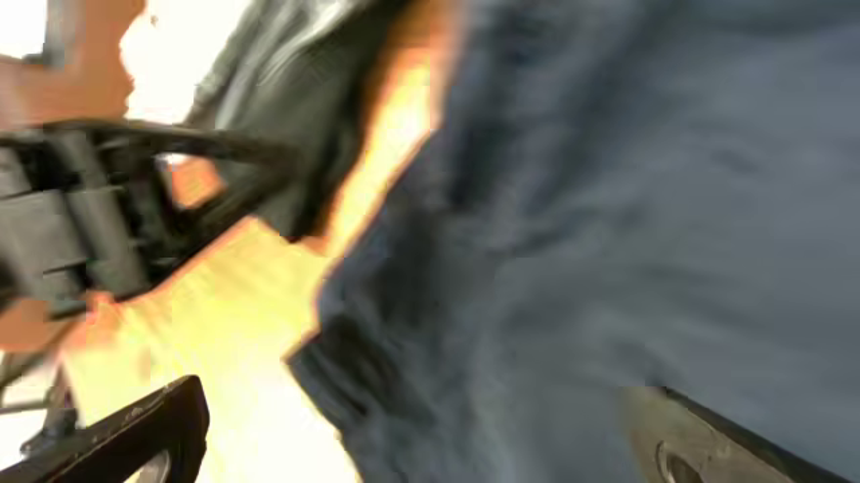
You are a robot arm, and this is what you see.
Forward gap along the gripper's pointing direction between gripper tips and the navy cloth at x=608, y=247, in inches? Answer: Approx. 4.4 inches.
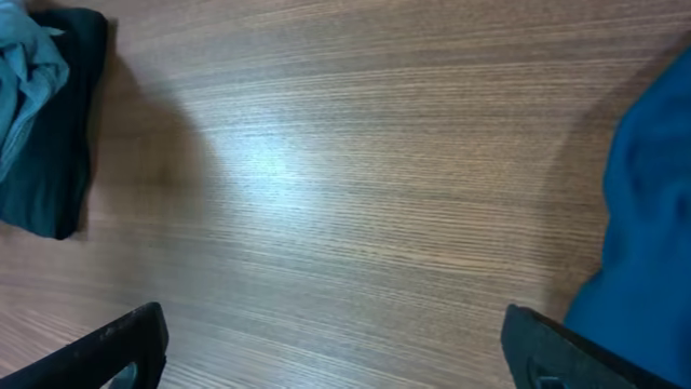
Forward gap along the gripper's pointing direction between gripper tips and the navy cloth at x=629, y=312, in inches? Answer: Approx. 3.2 inches.
